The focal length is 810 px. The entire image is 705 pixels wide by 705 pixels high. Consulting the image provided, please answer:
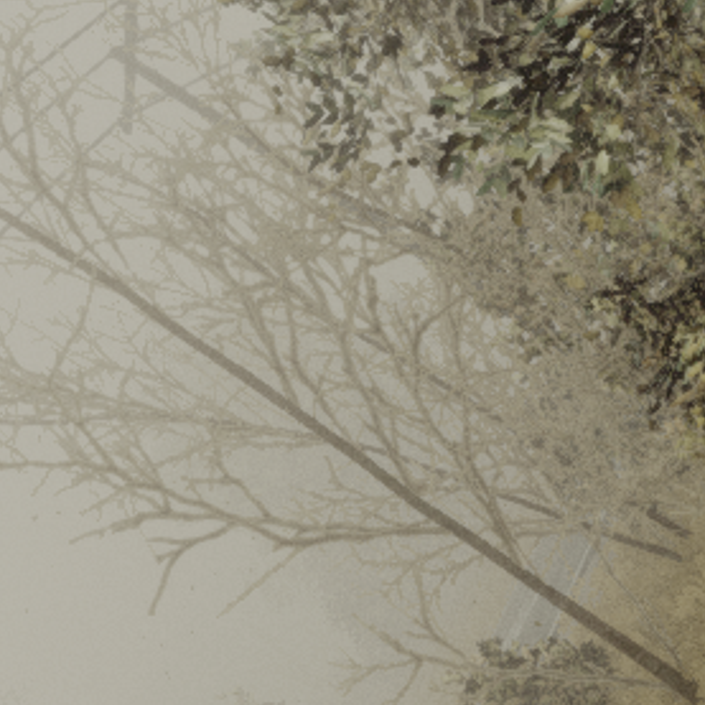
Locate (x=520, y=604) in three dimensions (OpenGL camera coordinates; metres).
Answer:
(4.46, -6.46, -20.90)

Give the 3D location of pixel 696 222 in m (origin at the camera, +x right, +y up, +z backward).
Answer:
(3.01, 1.14, -6.67)

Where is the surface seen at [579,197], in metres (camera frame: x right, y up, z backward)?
(2.31, 1.57, -7.88)

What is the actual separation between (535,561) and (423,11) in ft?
63.2

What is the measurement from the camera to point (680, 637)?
9596 mm

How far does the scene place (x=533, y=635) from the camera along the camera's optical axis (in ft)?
57.7

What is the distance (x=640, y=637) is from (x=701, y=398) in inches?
253

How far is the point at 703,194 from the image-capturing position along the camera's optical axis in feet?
20.3

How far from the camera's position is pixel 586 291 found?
7.64m

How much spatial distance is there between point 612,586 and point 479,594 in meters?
18.4

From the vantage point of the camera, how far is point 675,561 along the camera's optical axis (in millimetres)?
10974

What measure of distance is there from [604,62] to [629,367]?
10.1 feet

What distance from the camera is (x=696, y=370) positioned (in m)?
5.21
